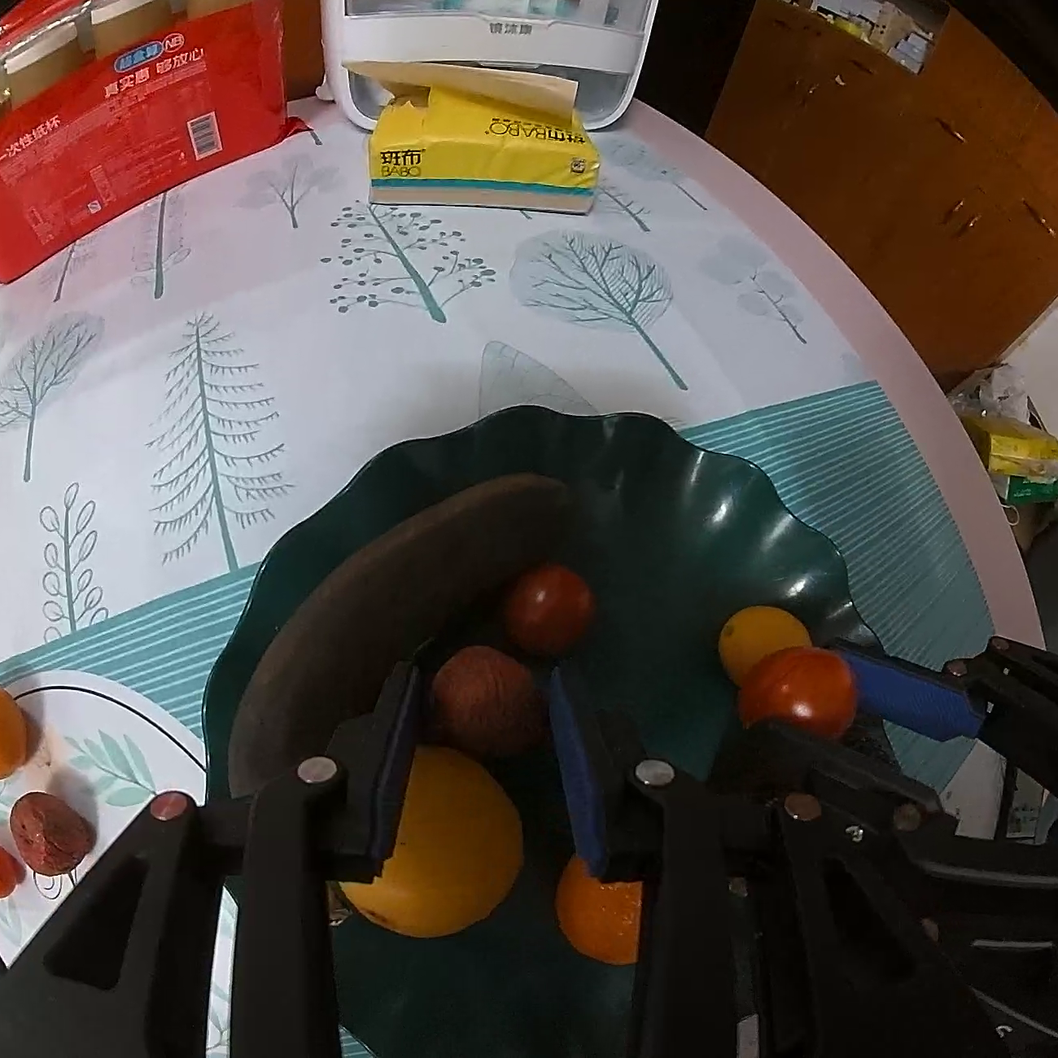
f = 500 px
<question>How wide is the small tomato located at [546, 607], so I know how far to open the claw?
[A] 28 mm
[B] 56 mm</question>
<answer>A</answer>
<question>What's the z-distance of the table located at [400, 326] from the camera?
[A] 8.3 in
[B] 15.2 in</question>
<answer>A</answer>
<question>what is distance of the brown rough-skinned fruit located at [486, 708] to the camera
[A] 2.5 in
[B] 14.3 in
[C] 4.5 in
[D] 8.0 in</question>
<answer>C</answer>
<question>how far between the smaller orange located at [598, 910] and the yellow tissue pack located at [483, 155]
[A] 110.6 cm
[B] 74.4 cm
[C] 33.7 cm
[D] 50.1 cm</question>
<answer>C</answer>
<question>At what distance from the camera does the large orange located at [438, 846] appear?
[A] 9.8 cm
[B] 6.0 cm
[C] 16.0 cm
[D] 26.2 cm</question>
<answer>A</answer>
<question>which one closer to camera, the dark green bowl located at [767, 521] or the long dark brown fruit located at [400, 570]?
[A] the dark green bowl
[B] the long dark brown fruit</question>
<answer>B</answer>
